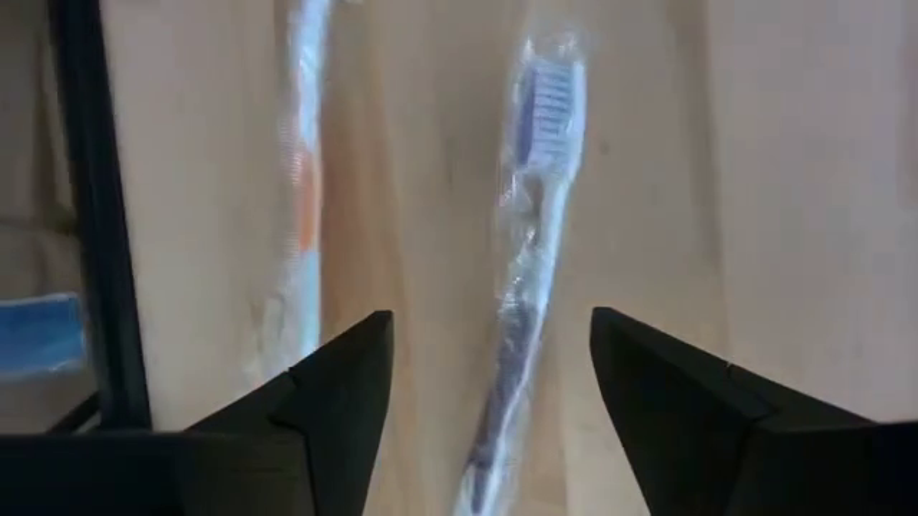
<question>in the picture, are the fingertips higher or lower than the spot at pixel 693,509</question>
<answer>higher</answer>
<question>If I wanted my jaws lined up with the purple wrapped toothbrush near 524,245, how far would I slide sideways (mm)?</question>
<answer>right by 9 mm</answer>
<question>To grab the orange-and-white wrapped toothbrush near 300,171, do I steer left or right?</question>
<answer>left</answer>
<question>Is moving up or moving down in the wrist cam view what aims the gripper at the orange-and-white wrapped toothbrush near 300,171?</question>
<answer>up</answer>
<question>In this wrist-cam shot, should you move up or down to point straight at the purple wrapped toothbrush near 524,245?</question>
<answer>up</answer>
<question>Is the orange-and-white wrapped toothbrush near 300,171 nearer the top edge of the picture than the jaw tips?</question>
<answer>yes</answer>
